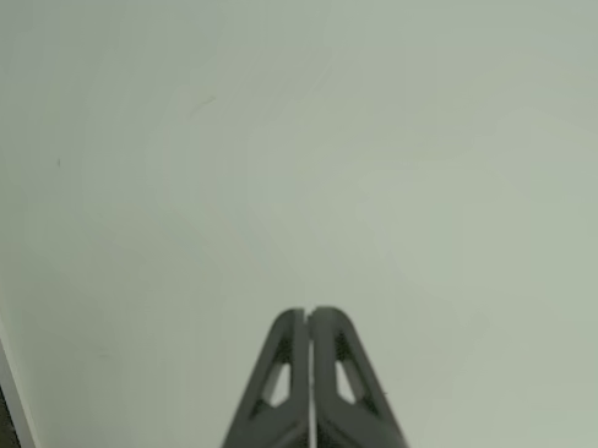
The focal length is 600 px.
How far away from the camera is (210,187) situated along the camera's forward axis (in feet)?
2.321

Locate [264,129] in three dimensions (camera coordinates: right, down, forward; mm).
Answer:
(-37, -104, 674)

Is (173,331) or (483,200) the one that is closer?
(483,200)

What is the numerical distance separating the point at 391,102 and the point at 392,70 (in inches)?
1.30

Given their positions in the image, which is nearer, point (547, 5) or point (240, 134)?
point (547, 5)

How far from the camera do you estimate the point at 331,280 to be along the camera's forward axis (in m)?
0.757

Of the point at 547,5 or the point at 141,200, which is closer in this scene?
the point at 547,5

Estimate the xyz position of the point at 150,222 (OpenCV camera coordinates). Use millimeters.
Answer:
(-180, -2, 730)

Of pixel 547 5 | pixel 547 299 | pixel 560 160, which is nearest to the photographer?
pixel 547 5

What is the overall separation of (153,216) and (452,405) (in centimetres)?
49.4

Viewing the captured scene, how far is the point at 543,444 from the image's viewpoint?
33.95 inches

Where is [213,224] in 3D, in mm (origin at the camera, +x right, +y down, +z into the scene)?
(-102, 1, 728)

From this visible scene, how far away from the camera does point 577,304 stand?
0.753 m

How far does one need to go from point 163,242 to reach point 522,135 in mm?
437

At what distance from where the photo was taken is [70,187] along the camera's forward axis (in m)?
0.715

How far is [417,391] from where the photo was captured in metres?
0.830

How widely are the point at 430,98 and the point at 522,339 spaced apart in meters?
0.353

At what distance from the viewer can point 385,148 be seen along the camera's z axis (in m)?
0.678

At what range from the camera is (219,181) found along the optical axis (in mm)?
704

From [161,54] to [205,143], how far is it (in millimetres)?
104

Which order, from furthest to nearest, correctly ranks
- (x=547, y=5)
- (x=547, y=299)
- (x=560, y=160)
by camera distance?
(x=547, y=299) > (x=560, y=160) > (x=547, y=5)

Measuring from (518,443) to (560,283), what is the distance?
28.1 centimetres

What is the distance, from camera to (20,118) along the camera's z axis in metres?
0.680
